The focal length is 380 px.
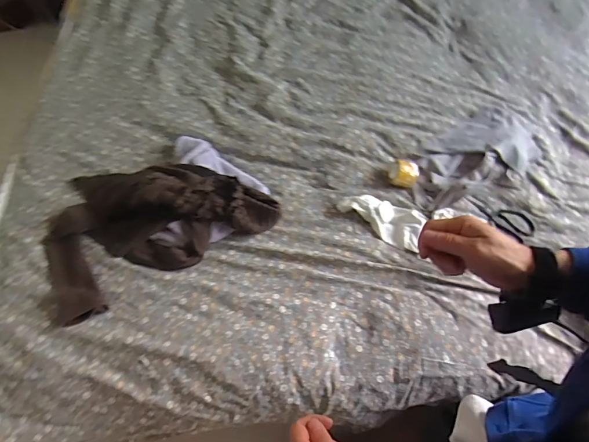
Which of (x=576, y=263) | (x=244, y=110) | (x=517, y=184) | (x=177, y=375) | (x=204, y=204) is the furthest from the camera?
(x=244, y=110)

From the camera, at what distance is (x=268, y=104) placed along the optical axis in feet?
3.580

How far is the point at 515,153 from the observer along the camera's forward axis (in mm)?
973

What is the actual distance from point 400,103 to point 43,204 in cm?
96.6

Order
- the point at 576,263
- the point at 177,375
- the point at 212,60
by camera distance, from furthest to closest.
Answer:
the point at 212,60 → the point at 177,375 → the point at 576,263

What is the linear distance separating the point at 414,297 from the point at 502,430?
0.374 metres

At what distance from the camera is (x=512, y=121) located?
1023mm

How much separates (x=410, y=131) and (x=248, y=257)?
550 millimetres

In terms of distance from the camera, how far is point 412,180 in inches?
36.97

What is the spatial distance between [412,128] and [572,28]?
2.222 feet

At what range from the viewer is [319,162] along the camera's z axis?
39.49 inches

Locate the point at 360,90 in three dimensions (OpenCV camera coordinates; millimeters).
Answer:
(193, -382, 1121)

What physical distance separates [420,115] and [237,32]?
2.139 ft

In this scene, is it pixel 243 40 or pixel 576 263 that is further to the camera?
pixel 243 40

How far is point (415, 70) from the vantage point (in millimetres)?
1135

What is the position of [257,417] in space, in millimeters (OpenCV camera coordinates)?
(-77, 405, 787)

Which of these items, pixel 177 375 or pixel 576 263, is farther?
pixel 177 375

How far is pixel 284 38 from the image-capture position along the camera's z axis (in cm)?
123.6

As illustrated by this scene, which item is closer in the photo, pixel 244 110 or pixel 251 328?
pixel 251 328

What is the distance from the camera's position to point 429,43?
120.3 centimetres

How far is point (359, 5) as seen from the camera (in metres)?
1.290

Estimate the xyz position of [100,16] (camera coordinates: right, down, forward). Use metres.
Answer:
(-0.650, -0.683, 1.277)

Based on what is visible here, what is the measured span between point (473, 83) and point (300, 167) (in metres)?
0.586
